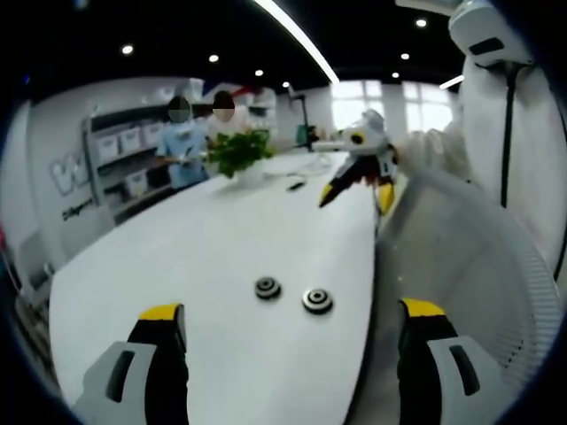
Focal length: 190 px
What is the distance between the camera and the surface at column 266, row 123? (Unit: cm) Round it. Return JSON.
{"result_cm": 413}
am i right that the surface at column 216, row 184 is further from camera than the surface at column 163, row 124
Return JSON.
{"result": false}
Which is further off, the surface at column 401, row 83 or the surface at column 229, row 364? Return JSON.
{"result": "surface at column 401, row 83"}
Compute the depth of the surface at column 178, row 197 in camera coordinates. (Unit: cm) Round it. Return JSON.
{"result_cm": 105}
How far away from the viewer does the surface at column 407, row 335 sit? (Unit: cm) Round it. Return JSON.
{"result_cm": 6}
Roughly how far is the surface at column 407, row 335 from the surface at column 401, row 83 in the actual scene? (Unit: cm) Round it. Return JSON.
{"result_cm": 547}
